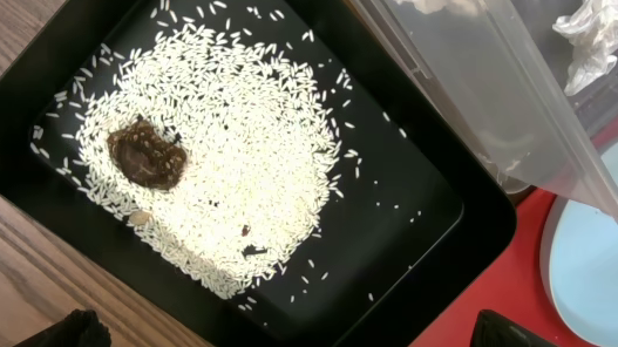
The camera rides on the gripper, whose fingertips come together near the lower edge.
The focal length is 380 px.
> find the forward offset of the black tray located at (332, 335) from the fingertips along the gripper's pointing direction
13.7 centimetres
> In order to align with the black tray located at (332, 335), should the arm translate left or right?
right
